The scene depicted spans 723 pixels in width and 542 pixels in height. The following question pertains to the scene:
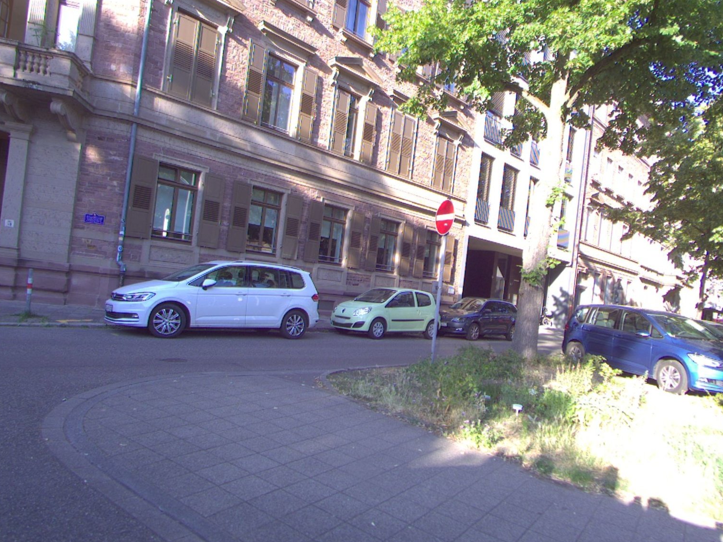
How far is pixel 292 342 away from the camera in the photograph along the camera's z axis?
10845 mm

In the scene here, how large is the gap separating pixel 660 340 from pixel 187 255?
11.9 meters

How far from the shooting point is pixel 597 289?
3182cm

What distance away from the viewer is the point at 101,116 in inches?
482

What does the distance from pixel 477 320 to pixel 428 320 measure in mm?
2318

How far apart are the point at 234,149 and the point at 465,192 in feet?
36.4

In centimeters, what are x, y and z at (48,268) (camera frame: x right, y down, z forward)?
(-747, -5, 1199)

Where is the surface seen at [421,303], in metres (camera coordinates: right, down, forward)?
(1.92, 1.00, 14.75)

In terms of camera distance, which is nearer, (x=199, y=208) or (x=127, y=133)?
(x=127, y=133)

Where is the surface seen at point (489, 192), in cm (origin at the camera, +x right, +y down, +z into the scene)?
(632, -371, 2280)

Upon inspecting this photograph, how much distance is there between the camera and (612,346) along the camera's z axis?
10.1m

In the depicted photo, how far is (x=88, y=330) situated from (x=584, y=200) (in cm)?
2809

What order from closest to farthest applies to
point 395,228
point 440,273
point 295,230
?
point 295,230, point 395,228, point 440,273

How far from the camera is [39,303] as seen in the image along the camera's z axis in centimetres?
1199

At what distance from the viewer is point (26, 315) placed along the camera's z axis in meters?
10.0

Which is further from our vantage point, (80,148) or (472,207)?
(472,207)

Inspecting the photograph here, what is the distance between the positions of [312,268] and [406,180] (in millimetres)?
5513

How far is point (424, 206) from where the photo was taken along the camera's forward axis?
63.6 ft

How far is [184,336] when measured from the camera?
33.2 feet

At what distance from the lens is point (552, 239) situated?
9.44 m

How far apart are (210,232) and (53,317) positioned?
444cm

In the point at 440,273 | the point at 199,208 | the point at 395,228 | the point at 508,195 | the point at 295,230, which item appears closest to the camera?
the point at 199,208

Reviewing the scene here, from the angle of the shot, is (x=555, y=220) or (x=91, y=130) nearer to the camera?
(x=555, y=220)
